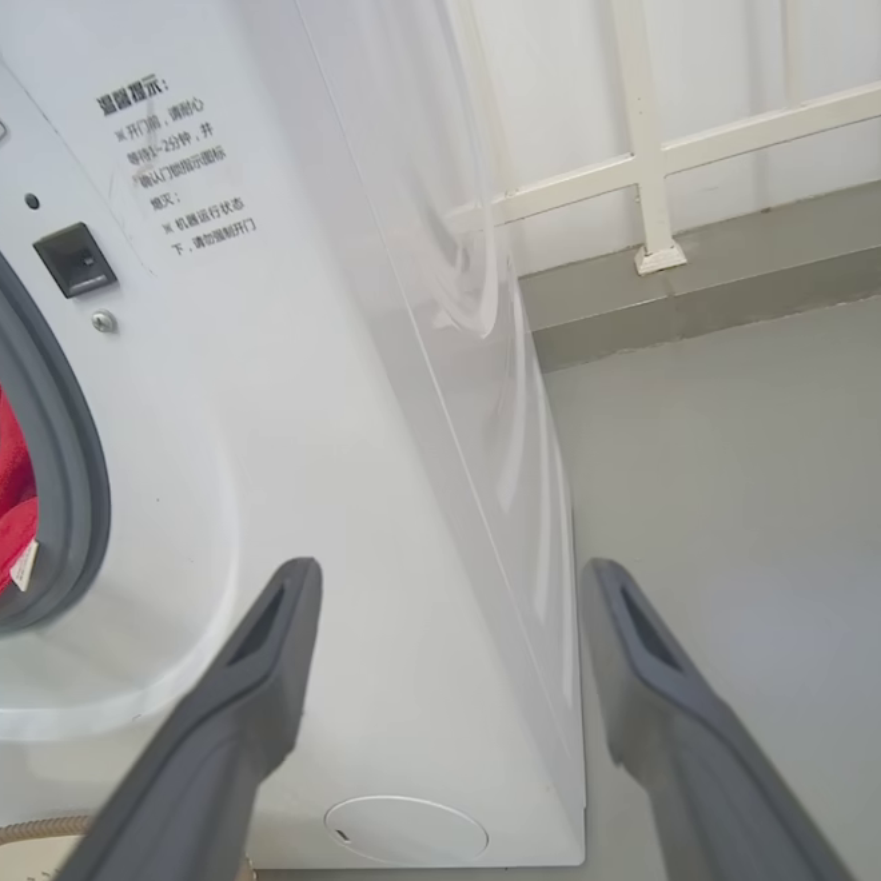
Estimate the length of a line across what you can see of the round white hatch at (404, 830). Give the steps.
Real span ≈ 9.8 cm
Edges: (326, 830), (485, 830)
Span in the image = 485 - 326 = 159 px
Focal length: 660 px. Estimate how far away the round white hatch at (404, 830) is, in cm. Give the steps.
Distance = focal length · real span / span in the image = 660 · 9.8 / 159 = 40.7 cm
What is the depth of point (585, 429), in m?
0.755
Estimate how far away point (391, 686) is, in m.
0.291
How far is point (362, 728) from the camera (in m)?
0.316
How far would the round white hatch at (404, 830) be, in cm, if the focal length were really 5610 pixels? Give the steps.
Distance = focal length · real span / span in the image = 5610 · 9.8 / 159 = 345.8 cm
